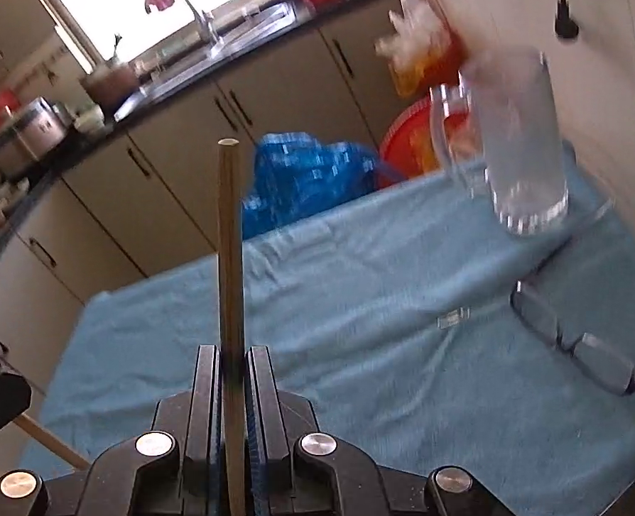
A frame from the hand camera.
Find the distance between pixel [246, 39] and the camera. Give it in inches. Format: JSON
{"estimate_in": 51.5}
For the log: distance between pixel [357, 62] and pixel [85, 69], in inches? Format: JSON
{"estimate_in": 49.8}
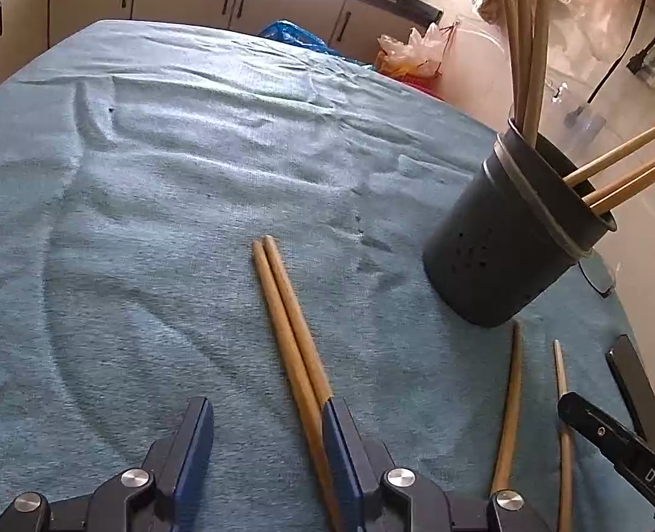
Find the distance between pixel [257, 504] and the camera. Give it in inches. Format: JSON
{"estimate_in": 4.1}
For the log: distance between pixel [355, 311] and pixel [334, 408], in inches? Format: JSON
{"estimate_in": 2.9}
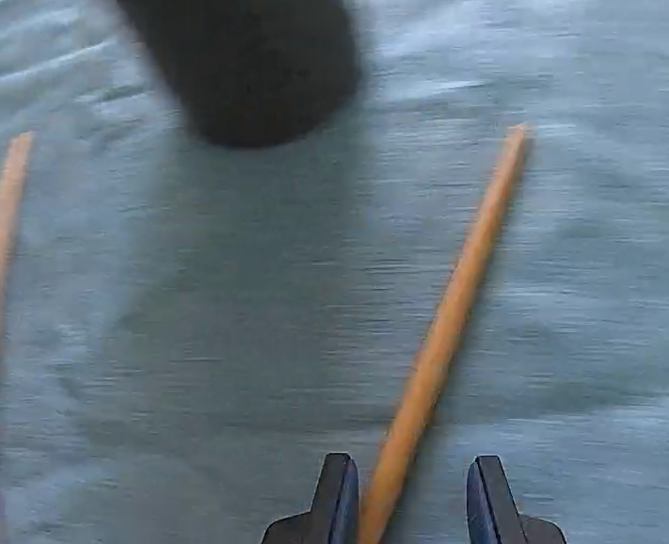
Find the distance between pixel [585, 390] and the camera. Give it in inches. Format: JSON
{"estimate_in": 5.0}
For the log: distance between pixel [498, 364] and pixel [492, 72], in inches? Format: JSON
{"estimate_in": 4.0}
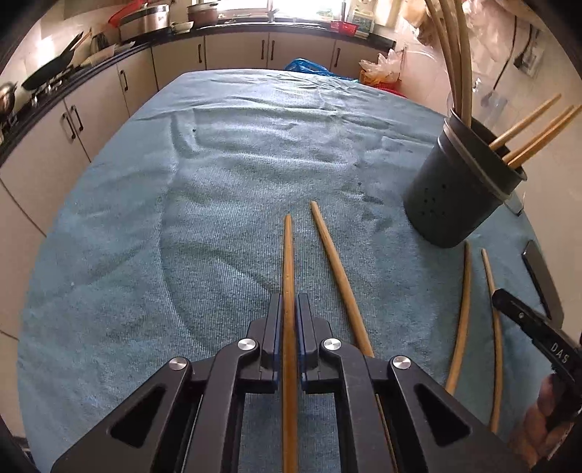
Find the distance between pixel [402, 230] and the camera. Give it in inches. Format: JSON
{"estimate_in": 6.7}
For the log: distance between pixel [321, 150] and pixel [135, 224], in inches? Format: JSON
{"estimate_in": 7.2}
